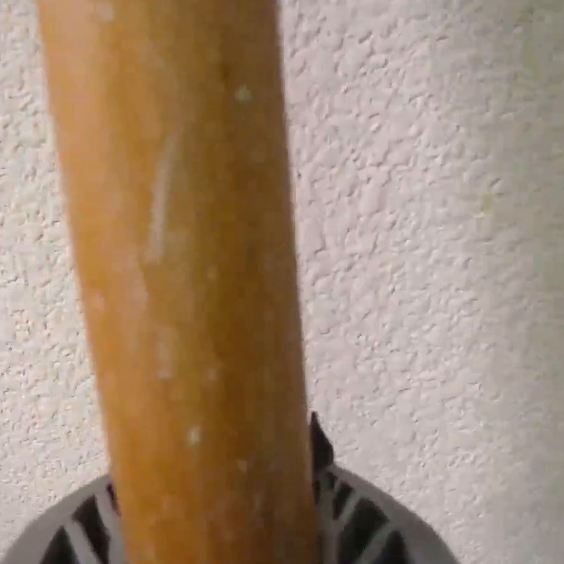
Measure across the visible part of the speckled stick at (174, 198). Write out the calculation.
True size ≈ 2.8 cm
Edge pixels: (66, 210), (291, 187)
Size in pixels = √((291 − 66)² + (210 − 187)²) = 226 px
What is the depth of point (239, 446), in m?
0.080
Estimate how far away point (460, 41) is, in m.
0.142
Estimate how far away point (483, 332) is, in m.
0.177
